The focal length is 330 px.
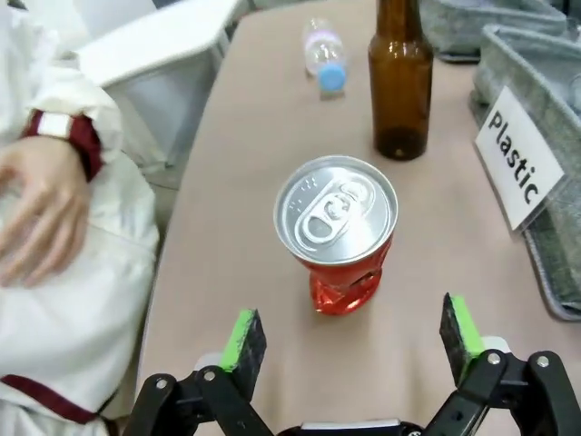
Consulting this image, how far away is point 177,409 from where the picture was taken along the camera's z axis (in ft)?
0.294

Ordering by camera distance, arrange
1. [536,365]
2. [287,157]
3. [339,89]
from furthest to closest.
[339,89], [287,157], [536,365]

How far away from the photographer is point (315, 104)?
381mm

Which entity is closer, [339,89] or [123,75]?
[339,89]

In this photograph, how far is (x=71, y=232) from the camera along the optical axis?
23.5 cm

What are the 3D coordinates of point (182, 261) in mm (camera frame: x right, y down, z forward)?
(-100, 35, 289)

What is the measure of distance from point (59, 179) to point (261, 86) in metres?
0.301

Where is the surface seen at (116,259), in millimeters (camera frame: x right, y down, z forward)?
(-170, 35, 290)

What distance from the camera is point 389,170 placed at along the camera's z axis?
0.976ft

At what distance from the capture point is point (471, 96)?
32.3 centimetres

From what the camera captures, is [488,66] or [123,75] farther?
[123,75]

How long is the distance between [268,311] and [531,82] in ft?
0.902

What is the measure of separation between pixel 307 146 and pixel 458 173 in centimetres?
15.6

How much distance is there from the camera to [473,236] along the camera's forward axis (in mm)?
240

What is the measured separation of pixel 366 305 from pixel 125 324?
229mm

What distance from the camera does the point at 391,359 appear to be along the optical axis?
0.203 m

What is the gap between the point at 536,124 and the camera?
195mm
